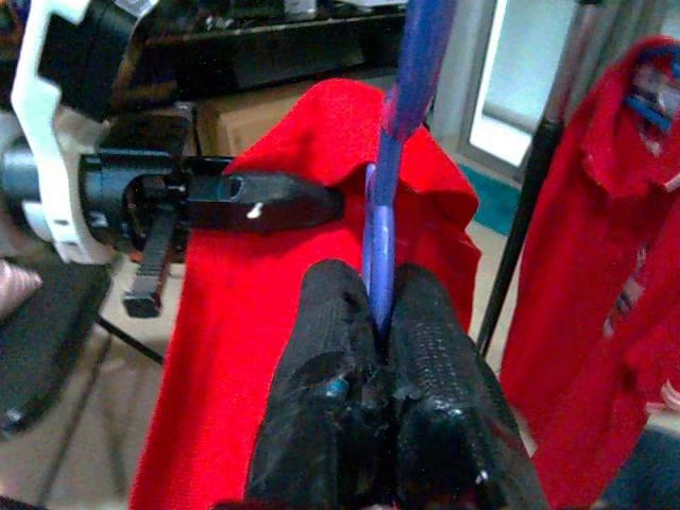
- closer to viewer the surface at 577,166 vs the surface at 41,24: The surface at 41,24
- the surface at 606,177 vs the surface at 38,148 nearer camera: The surface at 38,148
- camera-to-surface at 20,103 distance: 15.0 cm
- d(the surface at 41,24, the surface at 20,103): 2.9 cm
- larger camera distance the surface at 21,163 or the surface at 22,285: The surface at 22,285
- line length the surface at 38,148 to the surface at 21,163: 2.0 cm
